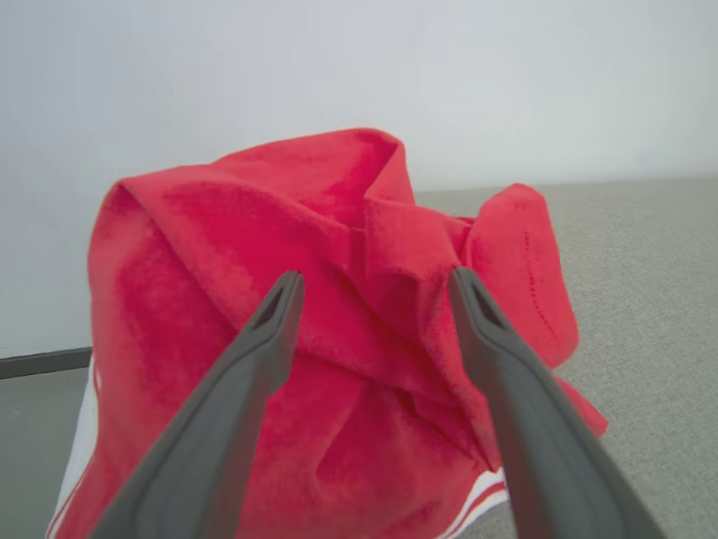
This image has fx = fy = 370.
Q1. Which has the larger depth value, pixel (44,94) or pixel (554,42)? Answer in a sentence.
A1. Pixel (554,42) is the more distant one.

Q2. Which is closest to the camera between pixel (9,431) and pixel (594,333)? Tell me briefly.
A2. Pixel (594,333), I think.

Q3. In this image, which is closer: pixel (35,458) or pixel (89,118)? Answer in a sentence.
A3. Pixel (89,118) is nearer.

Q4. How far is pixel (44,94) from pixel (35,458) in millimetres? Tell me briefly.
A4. Best guess: 410 mm.

